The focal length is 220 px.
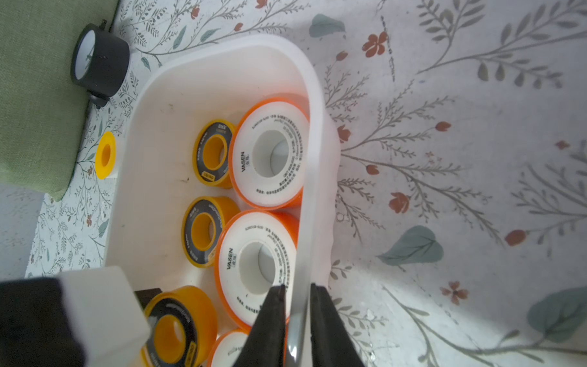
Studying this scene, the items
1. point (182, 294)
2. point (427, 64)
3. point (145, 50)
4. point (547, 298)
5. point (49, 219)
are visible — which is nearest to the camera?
point (547, 298)

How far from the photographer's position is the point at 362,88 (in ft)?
0.48

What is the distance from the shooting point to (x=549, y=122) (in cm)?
10.2

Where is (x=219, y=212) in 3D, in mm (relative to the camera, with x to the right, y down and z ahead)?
(-58, 21, 172)

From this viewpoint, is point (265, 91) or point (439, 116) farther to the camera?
point (265, 91)

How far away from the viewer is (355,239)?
0.464 ft

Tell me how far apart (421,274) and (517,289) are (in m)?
0.04

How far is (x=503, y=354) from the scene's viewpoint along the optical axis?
104 mm

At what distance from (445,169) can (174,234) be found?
0.21 meters

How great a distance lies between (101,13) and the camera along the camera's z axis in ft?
1.13

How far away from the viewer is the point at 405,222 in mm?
128

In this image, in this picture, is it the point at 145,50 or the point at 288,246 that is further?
the point at 145,50

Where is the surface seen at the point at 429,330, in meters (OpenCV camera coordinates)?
(0.073, 0.073, 0.118)

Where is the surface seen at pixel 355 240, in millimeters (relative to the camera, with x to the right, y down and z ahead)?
(40, 34, 141)

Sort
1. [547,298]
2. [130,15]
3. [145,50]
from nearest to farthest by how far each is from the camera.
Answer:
[547,298]
[145,50]
[130,15]

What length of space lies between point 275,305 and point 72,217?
465 mm

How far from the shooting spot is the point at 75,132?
369 millimetres

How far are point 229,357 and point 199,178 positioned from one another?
0.406ft

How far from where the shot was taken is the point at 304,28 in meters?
0.18

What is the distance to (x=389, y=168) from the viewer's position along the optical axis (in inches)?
5.31

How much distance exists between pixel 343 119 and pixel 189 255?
0.16 metres

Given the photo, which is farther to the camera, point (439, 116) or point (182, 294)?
point (182, 294)

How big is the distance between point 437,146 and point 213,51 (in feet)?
0.47
